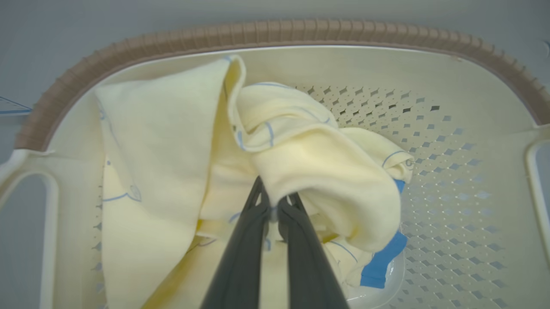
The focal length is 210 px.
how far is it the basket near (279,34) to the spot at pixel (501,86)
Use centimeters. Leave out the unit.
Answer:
13.2
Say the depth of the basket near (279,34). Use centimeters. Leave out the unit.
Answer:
10.5
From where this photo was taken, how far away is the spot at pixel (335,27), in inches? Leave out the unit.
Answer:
4.0
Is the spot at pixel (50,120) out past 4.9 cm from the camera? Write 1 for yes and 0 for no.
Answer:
1
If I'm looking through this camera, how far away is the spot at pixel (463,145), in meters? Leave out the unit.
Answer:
0.152
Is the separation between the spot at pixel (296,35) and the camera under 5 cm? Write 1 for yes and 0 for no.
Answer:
0
